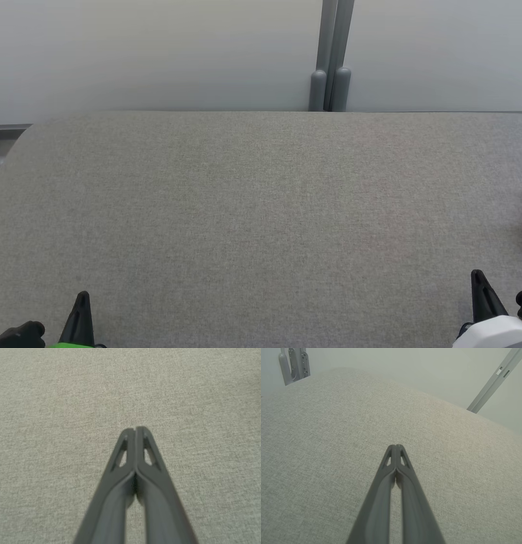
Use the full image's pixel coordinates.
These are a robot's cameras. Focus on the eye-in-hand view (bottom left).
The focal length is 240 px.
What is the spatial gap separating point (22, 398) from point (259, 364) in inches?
9.70

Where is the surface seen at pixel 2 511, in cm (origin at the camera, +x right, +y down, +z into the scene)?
(-9.1, 4.6, 17.6)

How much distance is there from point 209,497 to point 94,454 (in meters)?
0.09

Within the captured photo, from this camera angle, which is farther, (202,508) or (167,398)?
(167,398)

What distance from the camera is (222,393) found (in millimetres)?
213

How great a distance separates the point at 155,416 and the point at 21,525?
12.8 centimetres

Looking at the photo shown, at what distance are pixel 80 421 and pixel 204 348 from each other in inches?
6.33

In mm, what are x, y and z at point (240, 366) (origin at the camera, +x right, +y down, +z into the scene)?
(110, -79, 233)

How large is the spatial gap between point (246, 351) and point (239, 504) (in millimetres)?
175

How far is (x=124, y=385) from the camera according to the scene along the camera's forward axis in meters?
0.24

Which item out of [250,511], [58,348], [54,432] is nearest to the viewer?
[250,511]

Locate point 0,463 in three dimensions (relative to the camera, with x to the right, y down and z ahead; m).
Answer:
(-0.110, 0.015, 0.204)

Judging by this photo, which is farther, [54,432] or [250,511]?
[54,432]

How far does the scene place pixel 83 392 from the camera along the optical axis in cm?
24.0

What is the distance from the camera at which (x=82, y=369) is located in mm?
265

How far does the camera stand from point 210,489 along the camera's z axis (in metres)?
0.16

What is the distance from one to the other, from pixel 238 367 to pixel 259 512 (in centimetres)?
14.5

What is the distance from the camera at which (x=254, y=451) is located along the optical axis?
0.17 metres

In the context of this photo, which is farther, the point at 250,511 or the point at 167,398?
the point at 167,398

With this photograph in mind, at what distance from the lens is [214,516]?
6.07 inches

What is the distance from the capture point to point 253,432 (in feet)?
0.60

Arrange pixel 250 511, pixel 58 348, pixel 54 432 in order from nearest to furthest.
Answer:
1. pixel 250 511
2. pixel 54 432
3. pixel 58 348

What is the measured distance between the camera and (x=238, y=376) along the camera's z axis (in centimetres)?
22.4
